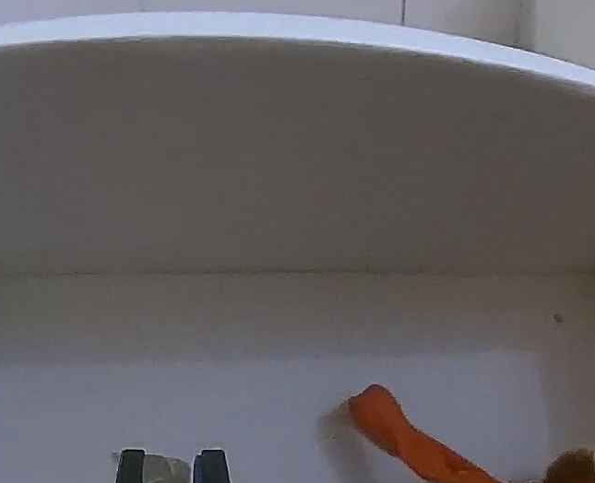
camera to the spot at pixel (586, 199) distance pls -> 200 millimeters
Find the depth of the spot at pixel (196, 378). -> 206 millimeters
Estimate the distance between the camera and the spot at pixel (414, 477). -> 207 millimeters
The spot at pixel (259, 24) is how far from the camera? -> 122 millimeters
